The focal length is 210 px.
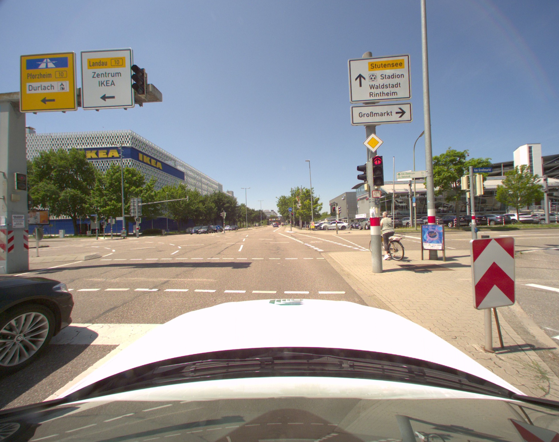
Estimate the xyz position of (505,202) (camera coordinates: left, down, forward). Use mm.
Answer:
(-26264, -2022, 24694)

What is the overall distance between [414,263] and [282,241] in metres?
9.60

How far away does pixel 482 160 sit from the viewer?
720 inches

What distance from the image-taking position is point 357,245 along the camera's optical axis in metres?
12.0

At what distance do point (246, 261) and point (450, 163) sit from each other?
22290 mm

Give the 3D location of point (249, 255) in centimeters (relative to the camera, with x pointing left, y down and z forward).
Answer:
(151, 158, 938)

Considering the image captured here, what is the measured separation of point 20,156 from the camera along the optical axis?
279 inches

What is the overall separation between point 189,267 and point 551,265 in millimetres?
10932

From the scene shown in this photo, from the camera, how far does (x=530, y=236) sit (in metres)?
13.7

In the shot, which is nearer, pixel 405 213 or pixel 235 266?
pixel 235 266

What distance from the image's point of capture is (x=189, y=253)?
10413 mm

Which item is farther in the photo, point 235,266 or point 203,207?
point 203,207

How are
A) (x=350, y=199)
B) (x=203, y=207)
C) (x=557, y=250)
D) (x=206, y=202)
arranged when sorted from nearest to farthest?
1. (x=557, y=250)
2. (x=203, y=207)
3. (x=206, y=202)
4. (x=350, y=199)

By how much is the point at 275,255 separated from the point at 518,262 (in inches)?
324

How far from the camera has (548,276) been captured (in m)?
5.09

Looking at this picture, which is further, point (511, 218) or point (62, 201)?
point (62, 201)

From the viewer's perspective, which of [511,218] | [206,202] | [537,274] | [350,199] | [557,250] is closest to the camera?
[537,274]

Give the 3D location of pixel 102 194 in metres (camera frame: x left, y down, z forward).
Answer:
(37.23, -5.01, 42.92)

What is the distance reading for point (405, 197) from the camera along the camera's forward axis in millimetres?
41058

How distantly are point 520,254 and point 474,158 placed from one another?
16320 millimetres

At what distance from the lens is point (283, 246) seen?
41.4 feet

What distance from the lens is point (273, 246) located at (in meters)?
12.6

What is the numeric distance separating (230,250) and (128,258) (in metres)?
4.46
